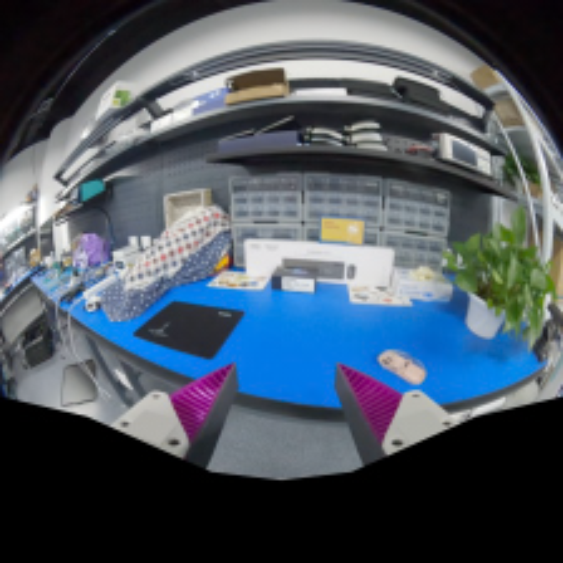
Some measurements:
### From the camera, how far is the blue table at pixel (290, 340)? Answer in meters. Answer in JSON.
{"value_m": 0.488}

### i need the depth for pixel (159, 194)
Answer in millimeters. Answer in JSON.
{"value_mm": 1067}

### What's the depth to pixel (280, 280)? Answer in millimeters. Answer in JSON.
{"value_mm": 719}

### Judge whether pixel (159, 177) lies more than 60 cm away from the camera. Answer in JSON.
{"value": true}

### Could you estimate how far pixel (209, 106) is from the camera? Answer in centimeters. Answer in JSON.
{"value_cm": 62.9}

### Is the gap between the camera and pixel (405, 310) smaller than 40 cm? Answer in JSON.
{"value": false}

